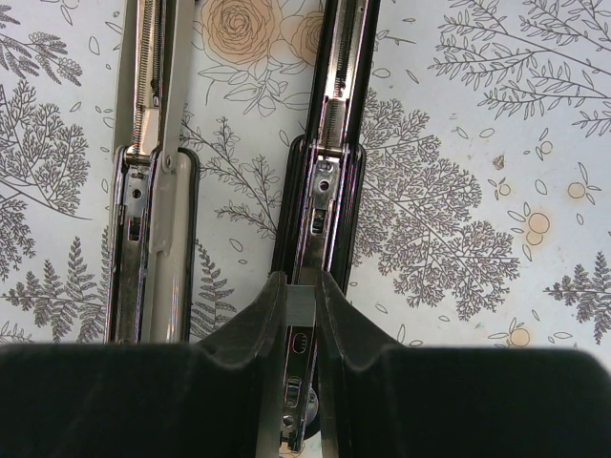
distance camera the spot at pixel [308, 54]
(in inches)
7.2
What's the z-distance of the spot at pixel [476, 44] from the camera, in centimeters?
18.0
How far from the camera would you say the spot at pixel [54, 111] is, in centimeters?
18.9
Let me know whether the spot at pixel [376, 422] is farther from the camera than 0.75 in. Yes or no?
Yes.
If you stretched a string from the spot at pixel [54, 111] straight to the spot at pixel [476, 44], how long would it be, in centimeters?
21.3
